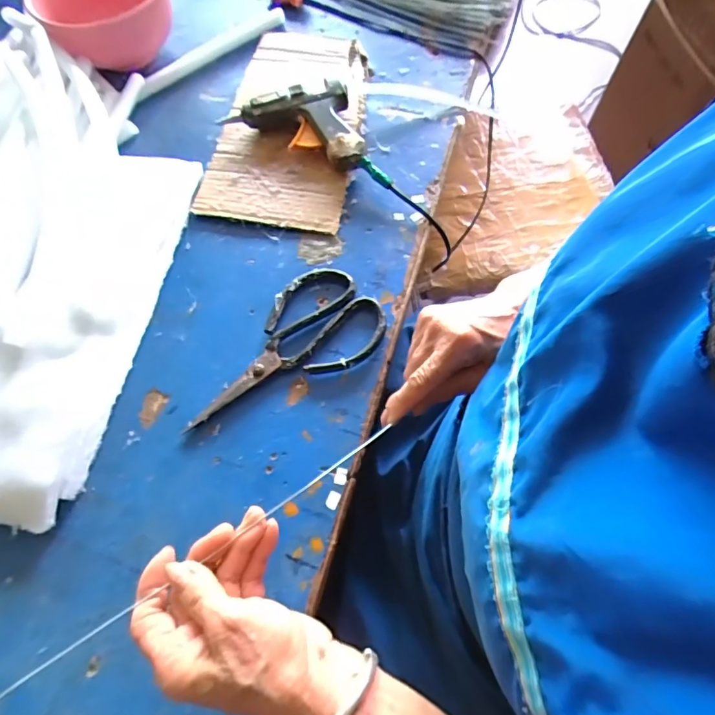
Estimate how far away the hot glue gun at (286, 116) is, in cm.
48.8
